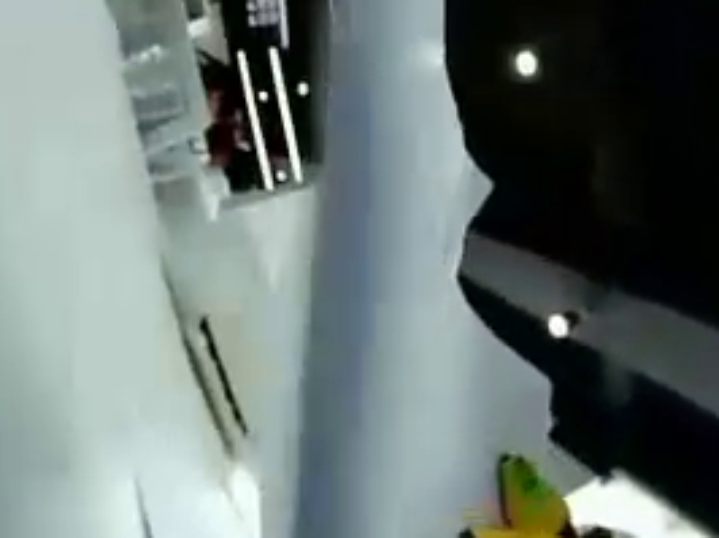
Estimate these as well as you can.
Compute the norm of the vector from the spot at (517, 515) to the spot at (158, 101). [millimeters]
1050 millimeters.
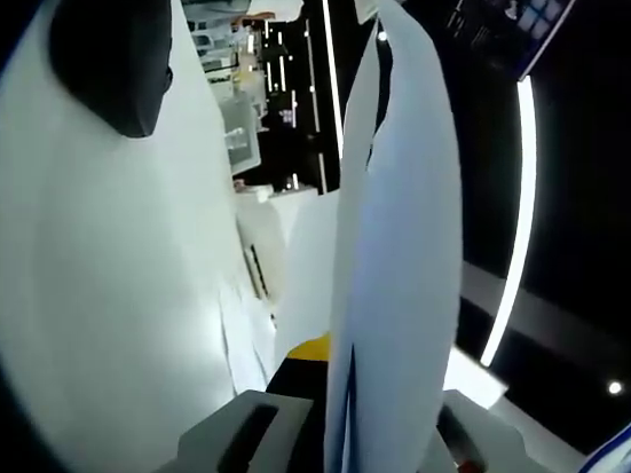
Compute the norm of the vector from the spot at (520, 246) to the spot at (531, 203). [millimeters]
363 millimeters.
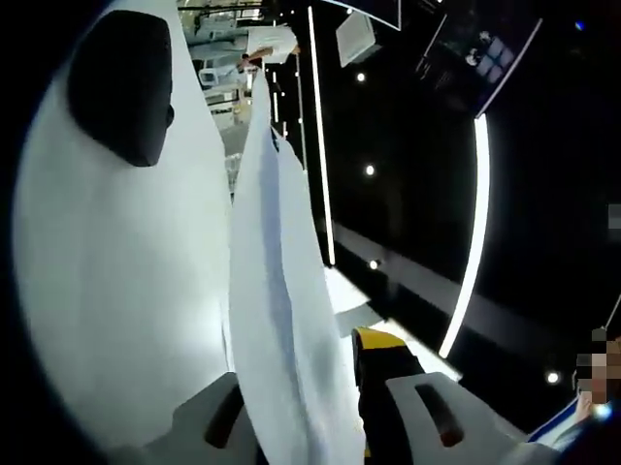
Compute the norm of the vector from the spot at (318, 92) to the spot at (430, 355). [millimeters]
5188 millimeters.
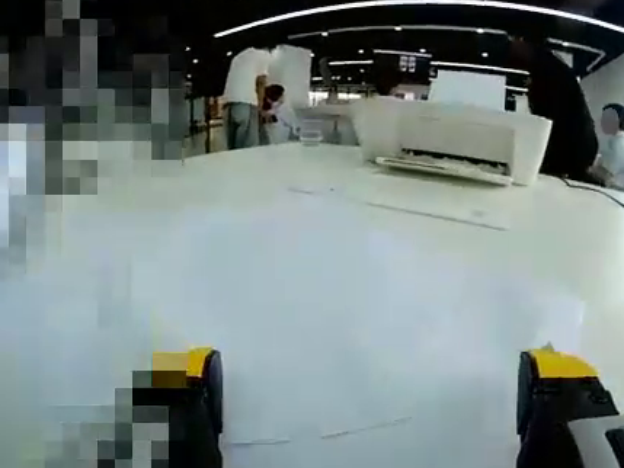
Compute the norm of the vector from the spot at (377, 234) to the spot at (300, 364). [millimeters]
171 millimeters.
